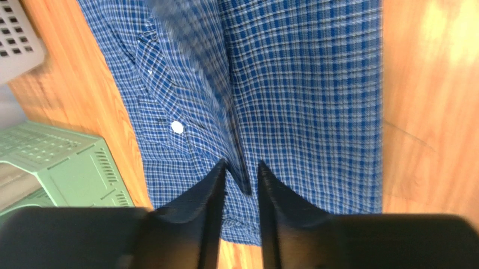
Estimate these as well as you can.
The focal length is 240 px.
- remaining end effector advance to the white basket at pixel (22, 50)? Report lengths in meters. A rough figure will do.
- 0.17 meters.
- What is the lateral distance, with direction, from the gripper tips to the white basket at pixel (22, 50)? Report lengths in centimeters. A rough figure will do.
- 26 centimeters to the left.
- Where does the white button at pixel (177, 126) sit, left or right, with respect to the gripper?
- Left.
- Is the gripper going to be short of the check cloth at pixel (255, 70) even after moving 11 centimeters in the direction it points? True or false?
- False.
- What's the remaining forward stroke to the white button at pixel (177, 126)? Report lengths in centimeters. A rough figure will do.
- 7 centimeters.
